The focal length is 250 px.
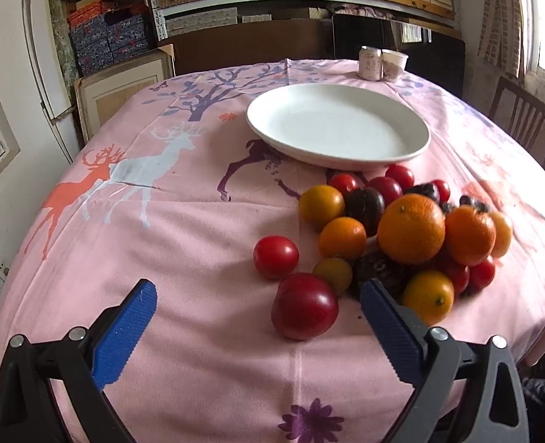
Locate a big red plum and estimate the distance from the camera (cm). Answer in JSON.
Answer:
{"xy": [304, 305], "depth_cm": 12.7}

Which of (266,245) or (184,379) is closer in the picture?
(184,379)

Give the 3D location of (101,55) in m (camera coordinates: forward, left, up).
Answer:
(0.988, 1.030, 1.006)

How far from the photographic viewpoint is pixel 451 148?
11.81 inches

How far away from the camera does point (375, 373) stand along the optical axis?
0.114m

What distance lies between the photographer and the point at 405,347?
0.068m

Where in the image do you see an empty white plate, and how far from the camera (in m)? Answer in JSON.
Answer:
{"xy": [338, 126], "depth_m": 0.338}

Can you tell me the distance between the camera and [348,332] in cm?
14.1

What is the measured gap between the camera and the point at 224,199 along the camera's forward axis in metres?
0.247

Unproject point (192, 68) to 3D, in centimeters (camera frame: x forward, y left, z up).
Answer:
(110.4, 41.8, 82.2)

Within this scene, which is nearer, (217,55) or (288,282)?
(288,282)

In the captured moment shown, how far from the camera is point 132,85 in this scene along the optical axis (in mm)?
1054

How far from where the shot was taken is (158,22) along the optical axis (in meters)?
0.913

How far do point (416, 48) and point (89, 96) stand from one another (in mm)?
1945

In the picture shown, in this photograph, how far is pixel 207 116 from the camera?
40.1cm

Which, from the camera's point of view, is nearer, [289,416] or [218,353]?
[289,416]

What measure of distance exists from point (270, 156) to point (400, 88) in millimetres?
462

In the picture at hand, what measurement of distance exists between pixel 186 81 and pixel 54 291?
65.2cm

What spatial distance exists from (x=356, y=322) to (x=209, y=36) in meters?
1.408
